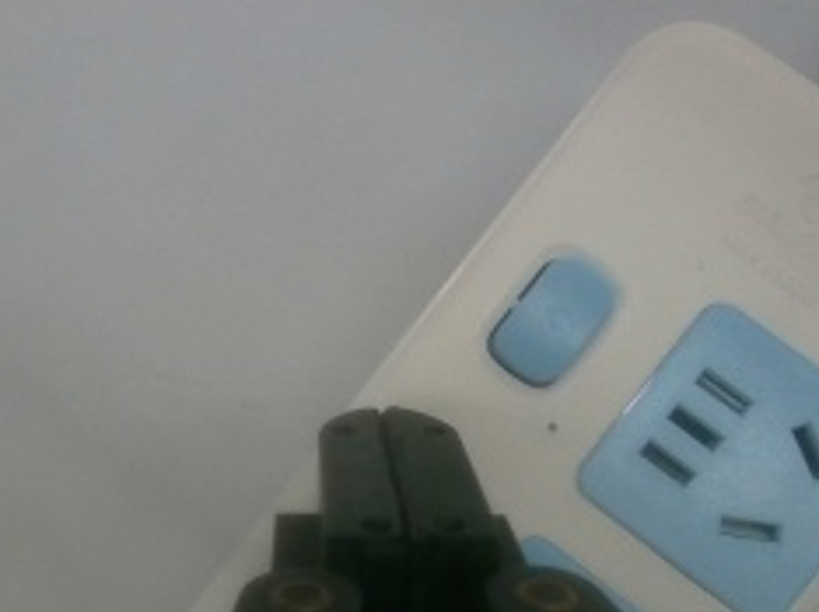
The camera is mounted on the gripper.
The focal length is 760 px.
Question: In a copy of this image mirrored top-to-bottom, is the blue button at (544, 333) to the right or left of the power strip?
Answer: Left

Question: If the photo were rotated 180 degrees, would the power strip be to the left or right of the blue button at (544, 333)?
Answer: Left

